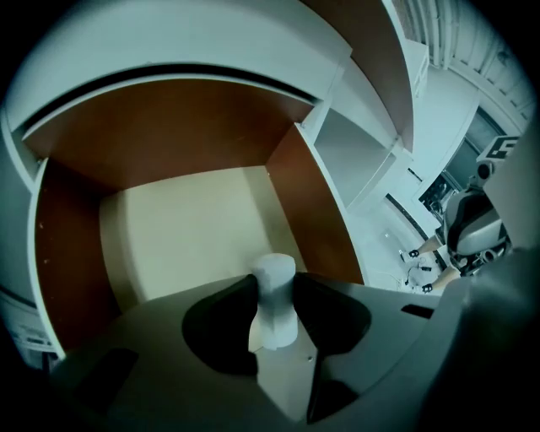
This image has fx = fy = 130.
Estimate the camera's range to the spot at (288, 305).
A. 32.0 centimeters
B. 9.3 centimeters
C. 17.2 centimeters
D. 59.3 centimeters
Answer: B
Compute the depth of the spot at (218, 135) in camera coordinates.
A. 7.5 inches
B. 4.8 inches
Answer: B
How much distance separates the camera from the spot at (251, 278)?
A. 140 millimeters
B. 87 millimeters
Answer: B
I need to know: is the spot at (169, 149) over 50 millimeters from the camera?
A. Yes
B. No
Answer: A
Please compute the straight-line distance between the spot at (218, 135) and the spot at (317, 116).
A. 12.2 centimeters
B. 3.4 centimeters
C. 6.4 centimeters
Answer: A
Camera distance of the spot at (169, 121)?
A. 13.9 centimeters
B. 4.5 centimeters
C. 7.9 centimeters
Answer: C
